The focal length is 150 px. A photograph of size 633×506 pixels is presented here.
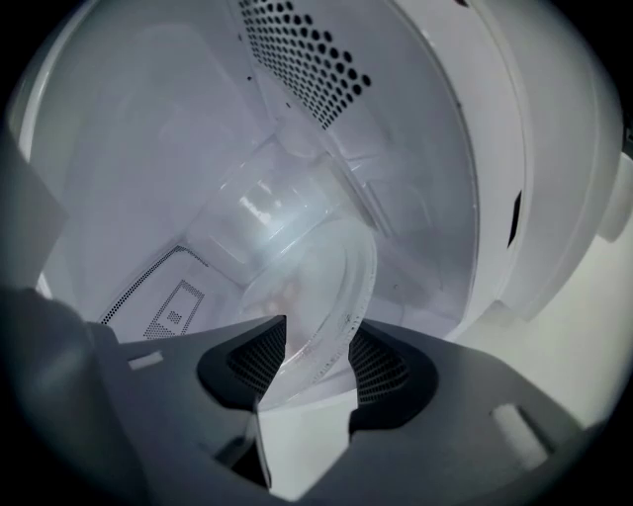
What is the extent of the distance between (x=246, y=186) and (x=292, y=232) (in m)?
0.126

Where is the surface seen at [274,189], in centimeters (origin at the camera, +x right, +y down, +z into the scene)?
(-8.0, -11.4, 26.3)

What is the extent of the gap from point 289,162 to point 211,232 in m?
0.205

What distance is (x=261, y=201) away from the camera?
26.9cm

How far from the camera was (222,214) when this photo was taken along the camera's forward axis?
25.8cm

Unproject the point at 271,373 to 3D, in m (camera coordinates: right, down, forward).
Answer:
(-0.030, 0.080, 0.079)

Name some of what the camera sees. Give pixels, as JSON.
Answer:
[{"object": "turntable plate", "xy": [297, 257]}]

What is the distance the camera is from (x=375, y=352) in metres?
0.063

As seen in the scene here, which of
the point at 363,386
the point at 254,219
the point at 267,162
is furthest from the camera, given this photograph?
the point at 254,219

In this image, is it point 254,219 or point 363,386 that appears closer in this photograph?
point 363,386

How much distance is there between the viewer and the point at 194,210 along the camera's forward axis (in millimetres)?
224

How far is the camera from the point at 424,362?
42 mm

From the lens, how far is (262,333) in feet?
0.231

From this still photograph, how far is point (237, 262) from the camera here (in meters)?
0.310

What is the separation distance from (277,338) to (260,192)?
0.253 metres

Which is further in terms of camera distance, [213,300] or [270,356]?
[213,300]

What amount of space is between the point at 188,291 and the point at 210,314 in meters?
0.062

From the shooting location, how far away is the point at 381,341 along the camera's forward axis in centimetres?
6.1
